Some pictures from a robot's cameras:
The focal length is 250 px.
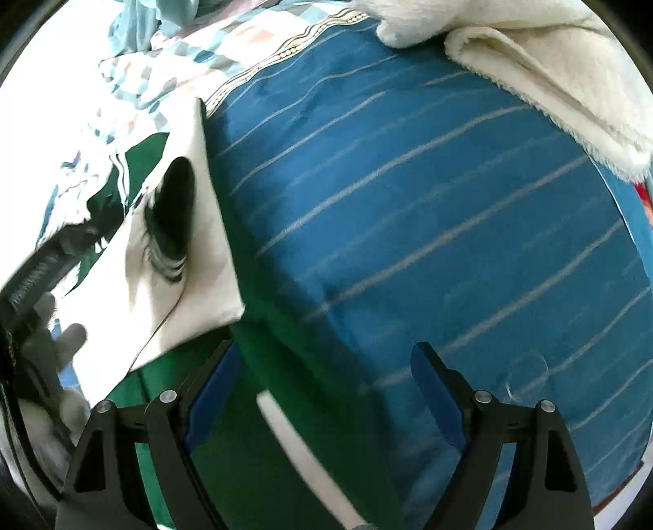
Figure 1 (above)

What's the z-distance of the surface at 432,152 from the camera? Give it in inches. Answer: Somewhere near 6.0 inches.
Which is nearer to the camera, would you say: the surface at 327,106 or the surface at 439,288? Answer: The closer one is the surface at 439,288.
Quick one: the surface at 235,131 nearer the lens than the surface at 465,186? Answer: No
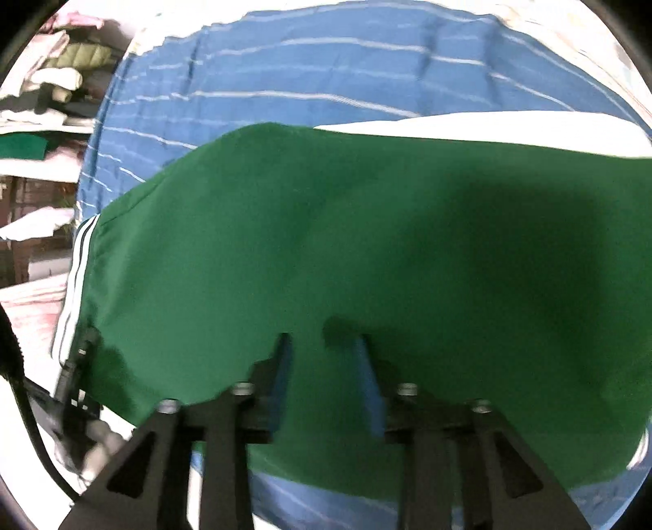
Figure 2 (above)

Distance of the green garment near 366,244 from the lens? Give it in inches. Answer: About 5.2 inches from the camera.
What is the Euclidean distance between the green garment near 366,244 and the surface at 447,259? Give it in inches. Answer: It comes to 1.8 inches.
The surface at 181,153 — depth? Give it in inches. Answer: Close to 13.2 inches.
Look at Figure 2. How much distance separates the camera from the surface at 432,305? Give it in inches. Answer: Around 4.9 inches.
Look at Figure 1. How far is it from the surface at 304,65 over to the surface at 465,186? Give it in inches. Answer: 8.6 inches
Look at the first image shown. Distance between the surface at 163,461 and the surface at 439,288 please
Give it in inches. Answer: The distance is about 6.2 inches.
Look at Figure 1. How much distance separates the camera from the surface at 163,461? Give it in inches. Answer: It's roughly 1.6 inches from the lens.
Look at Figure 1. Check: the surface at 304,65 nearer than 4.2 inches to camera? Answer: No
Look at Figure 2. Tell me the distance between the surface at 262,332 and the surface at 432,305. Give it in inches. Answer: Around 3.8 inches.
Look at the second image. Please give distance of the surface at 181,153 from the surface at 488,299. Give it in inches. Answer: They're about 18.1 inches apart.
